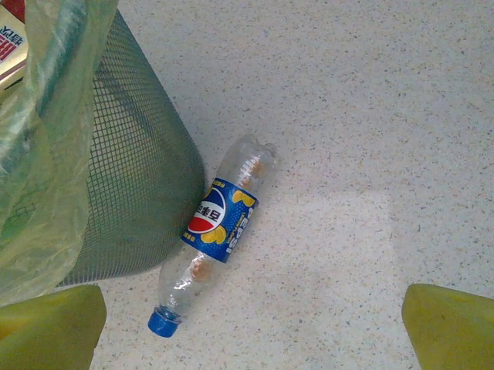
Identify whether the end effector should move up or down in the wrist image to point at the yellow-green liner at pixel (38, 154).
up
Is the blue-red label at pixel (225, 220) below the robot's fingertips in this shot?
no
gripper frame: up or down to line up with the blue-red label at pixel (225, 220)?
down
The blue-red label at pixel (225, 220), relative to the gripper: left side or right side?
left
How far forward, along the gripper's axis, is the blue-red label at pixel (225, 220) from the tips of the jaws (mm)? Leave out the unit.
197
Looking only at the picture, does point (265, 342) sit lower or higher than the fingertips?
lower
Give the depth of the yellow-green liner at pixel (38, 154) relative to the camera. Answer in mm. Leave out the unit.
109
